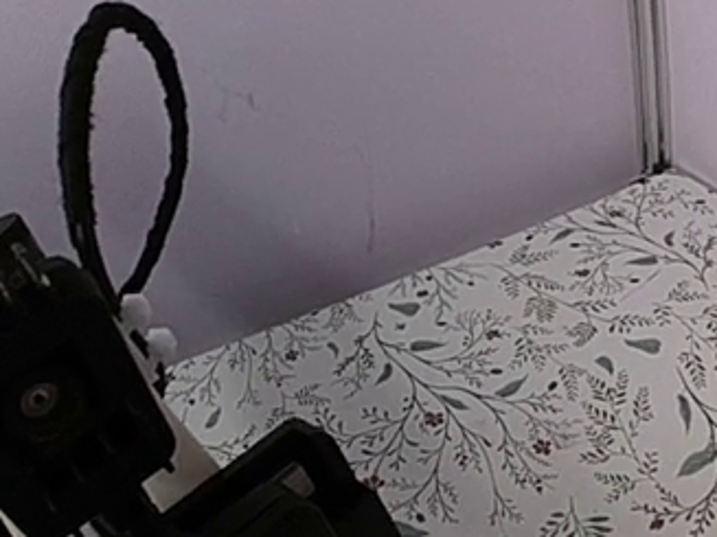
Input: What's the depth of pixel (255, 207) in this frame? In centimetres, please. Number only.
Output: 72
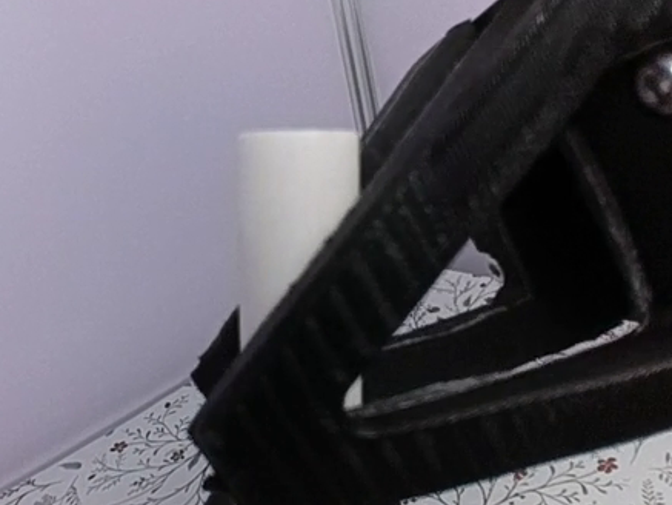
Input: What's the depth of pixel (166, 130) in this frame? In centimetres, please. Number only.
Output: 57
